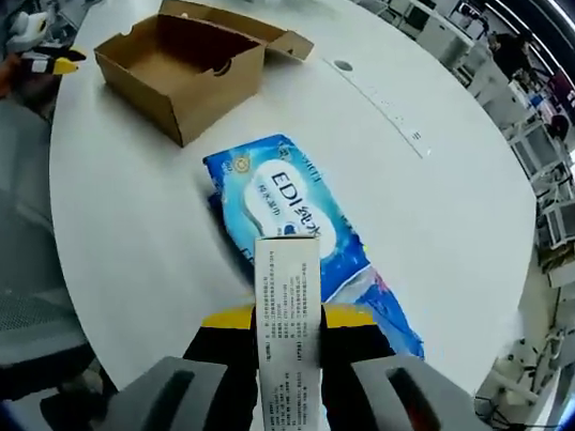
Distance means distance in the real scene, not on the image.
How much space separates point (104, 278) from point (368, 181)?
1.199 feet

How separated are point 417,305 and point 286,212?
8.60 inches

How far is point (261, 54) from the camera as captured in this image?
246 mm

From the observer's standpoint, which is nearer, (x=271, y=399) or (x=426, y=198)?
(x=271, y=399)

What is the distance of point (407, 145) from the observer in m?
0.340

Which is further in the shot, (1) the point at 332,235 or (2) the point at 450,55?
(2) the point at 450,55

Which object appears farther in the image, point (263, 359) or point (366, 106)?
point (366, 106)

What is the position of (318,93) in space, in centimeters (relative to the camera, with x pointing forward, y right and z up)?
(34.2, 5.3, 20.7)

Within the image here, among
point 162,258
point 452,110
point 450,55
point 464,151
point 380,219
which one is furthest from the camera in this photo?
point 450,55

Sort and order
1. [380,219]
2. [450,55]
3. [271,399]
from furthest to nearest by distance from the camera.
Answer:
[450,55], [380,219], [271,399]

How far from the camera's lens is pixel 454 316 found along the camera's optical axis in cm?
25.4

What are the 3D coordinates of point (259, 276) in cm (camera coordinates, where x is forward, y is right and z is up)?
(9.1, -1.1, -2.5)

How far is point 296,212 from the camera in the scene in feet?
0.704

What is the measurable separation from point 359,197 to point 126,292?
1.013 ft

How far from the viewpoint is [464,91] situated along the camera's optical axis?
0.530 m

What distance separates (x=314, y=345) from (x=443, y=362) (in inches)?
12.38

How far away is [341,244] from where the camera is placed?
0.223 m

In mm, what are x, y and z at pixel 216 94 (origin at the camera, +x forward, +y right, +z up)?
(240, -87, 148)

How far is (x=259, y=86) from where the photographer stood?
1.068ft

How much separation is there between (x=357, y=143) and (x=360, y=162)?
0.109 ft

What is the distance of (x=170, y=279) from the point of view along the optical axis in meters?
0.212

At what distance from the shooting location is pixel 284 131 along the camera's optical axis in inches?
11.80

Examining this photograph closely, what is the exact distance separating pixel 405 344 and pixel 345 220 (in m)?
0.143
